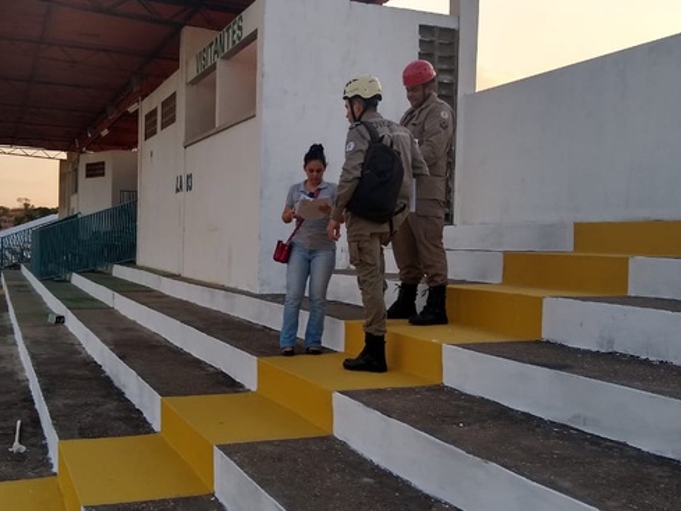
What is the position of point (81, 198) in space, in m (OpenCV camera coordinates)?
(-7.73, -1.70, 20.01)

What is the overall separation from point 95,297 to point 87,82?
23.5 feet

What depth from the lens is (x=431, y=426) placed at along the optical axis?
8.55 feet

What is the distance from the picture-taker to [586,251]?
15.4 feet

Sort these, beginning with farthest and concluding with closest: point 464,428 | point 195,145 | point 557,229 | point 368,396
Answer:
point 195,145, point 557,229, point 368,396, point 464,428

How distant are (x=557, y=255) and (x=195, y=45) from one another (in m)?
7.53

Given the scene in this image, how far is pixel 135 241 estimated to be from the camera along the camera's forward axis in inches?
504

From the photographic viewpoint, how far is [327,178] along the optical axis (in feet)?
22.4

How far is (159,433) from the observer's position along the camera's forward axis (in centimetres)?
390

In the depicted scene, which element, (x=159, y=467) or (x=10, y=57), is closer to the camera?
(x=159, y=467)

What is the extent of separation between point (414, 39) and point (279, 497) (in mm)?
5996

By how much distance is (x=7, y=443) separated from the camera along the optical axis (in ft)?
14.9

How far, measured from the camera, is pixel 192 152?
9287 mm

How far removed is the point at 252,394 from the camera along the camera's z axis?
402cm

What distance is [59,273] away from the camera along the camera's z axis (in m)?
13.4

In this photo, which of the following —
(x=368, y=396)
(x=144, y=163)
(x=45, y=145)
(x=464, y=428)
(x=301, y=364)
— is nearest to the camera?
(x=464, y=428)

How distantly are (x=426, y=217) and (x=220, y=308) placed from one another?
336 centimetres

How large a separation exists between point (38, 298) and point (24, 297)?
438mm

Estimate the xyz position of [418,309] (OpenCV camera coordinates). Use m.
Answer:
(0.51, 0.36, 4.50)

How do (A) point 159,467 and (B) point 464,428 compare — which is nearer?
(B) point 464,428

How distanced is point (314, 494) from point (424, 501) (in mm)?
393

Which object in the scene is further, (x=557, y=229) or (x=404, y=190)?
(x=557, y=229)

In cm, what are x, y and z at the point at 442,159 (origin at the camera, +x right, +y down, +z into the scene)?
(62, -59, 418)
